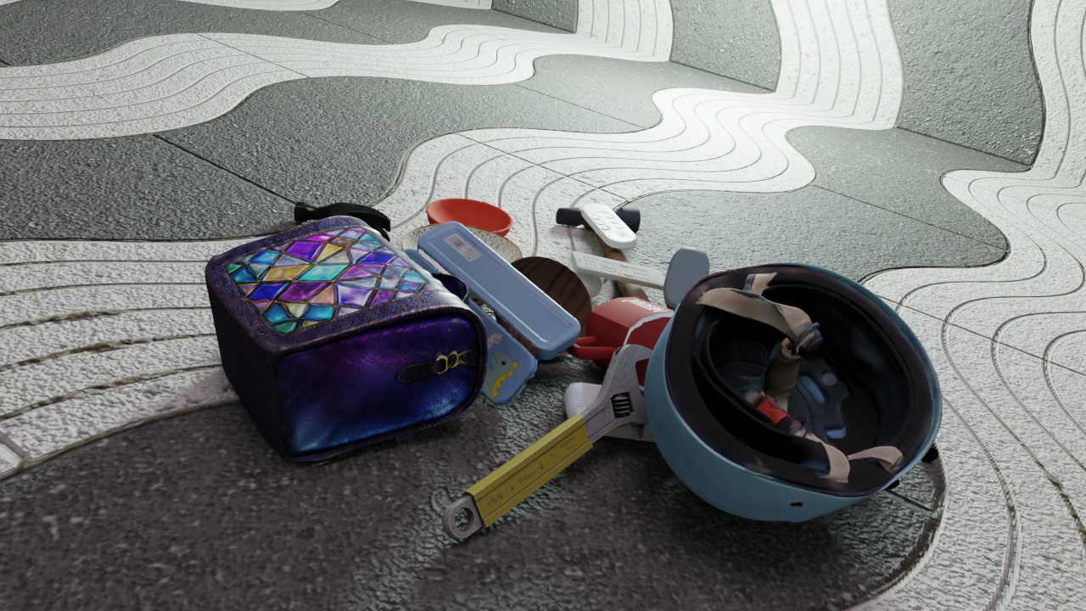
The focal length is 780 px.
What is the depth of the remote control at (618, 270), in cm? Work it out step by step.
Edge pixels: (572, 261), (664, 280)
Actual size across the line of sight ≈ 11.8 cm
Apparent size = √((664 - 572)² + (280 - 261)²) = 94 px
Distance from the camera = focal length · actual size / apparent size = 780 · 11.8 / 94 = 97.9 cm
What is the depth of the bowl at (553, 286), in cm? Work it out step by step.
Edge pixels: (541, 256), (541, 359)
Actual size across the line of sight ≈ 11.5 cm
Apparent size = 359 - 256 = 103 px
Distance from the camera = focal length · actual size / apparent size = 780 · 11.5 / 103 = 87.1 cm
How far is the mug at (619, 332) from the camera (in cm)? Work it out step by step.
Edge pixels: (567, 350), (643, 383)
Actual size across the line of sight ≈ 8.5 cm
Apparent size = √((643 - 567)² + (383 - 350)²) = 83 px
Distance from the camera = focal length · actual size / apparent size = 780 · 8.5 / 83 = 79.9 cm
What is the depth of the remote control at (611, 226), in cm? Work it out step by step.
Edge pixels: (586, 204), (630, 248)
Actual size across the line of sight ≈ 9.0 cm
Apparent size = √((630 - 586)² + (248 - 204)²) = 62 px
Distance from the camera = focal length · actual size / apparent size = 780 · 9.0 / 62 = 113.2 cm
